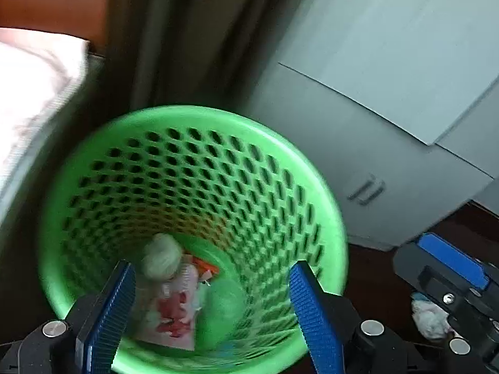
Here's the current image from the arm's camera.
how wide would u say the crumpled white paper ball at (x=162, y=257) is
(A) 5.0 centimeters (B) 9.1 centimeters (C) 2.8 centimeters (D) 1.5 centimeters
A
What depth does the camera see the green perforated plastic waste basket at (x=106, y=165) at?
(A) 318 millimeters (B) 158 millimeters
A
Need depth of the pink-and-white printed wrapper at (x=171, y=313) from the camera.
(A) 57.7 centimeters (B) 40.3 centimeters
B
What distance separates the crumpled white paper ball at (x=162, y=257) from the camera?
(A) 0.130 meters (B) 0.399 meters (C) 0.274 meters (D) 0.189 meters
B
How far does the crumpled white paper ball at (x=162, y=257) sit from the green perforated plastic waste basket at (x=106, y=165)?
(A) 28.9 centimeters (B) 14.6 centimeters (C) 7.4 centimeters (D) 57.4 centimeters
B
